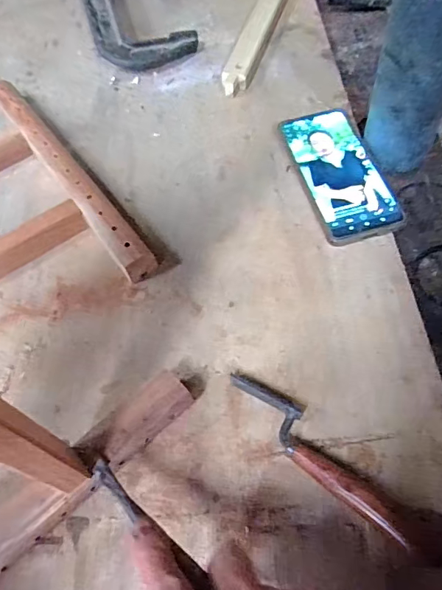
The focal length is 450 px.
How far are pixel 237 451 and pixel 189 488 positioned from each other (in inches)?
1.73

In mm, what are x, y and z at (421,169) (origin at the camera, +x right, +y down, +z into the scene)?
(214, -134, 487)

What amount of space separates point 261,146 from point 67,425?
0.34 meters

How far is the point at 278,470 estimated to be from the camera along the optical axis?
335 mm

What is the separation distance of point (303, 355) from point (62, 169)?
30.1 centimetres

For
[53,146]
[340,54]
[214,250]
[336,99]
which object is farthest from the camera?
[340,54]

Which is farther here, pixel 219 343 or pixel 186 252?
pixel 186 252

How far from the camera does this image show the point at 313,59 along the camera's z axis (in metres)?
0.56

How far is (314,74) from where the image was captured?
1.816 feet

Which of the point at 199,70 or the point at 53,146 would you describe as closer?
the point at 53,146

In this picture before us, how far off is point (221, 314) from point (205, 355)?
4.1 centimetres

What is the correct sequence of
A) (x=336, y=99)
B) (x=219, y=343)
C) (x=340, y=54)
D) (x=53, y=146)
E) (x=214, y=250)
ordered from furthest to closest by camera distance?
1. (x=340, y=54)
2. (x=336, y=99)
3. (x=53, y=146)
4. (x=214, y=250)
5. (x=219, y=343)

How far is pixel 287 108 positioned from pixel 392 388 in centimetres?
33.7

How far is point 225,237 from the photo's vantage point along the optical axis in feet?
1.44

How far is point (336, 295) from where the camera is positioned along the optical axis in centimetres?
40.3

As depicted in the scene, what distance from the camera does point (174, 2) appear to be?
0.64 meters

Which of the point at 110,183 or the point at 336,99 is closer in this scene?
the point at 110,183

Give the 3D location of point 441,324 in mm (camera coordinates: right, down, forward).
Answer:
(197, 26, 405)

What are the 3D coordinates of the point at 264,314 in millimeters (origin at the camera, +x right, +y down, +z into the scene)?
(38, 17, 399)

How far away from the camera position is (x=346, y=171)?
0.46 m

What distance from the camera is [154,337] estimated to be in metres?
0.39

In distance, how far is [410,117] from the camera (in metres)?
0.42

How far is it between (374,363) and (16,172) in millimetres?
420
